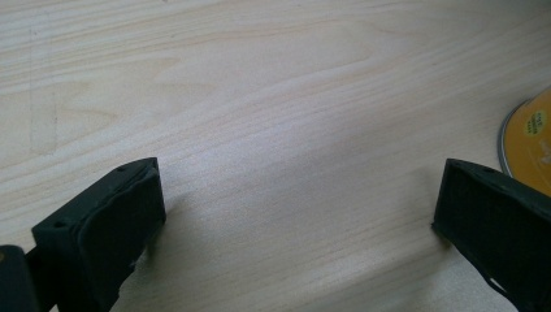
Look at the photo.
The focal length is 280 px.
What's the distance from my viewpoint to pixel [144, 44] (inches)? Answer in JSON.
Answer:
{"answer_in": 5}
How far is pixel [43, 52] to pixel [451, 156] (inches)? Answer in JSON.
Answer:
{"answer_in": 7}
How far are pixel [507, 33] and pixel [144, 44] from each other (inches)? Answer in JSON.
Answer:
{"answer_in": 7}
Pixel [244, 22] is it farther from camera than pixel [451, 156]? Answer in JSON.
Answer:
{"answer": true}
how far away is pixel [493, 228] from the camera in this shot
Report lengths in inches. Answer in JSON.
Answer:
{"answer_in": 3}
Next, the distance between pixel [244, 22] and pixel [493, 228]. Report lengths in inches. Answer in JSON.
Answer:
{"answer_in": 5}
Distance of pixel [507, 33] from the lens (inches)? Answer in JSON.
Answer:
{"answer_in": 6}
